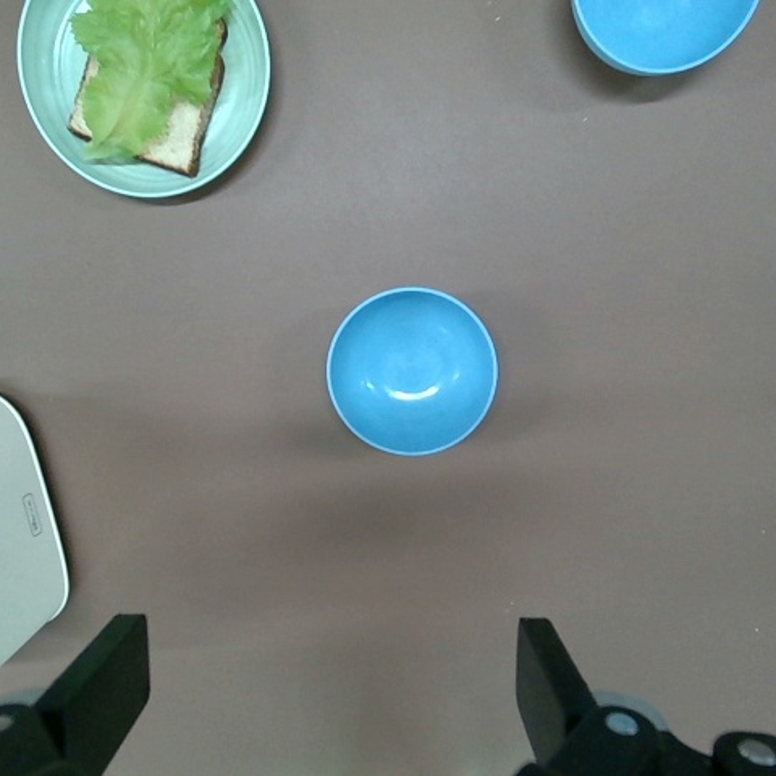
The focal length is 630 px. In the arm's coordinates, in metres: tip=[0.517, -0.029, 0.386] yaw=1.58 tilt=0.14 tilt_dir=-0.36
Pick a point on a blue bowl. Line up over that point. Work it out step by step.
Blue bowl: pixel (411, 356)
Going straight down, the gripper lands at: (384, 371)
Offset right in the picture ≈ 0.022 m
Offset up in the picture ≈ 0.012 m
Picture right, in the arm's axes = (cos(yaw), sin(yaw)) = (cos(1.58), sin(1.58)) = (-0.009, 1.000)
Picture up, in the arm's axes = (-sin(yaw), cos(yaw)) = (-1.000, -0.009)
Move = offset right × picture right + offset up × picture up = 0.022 × (-0.009, 1.000) + 0.012 × (-1.000, -0.009) = (-0.012, 0.022) m
Goal = tip + move = (0.517, -0.029) + (-0.012, 0.022) = (0.505, -0.007) m
Distance to move = √((-0.012)² + 0.022²) = 0.025 m
Already lined up (within 0.02 m)? 0.025 ≥ 0.02, so no
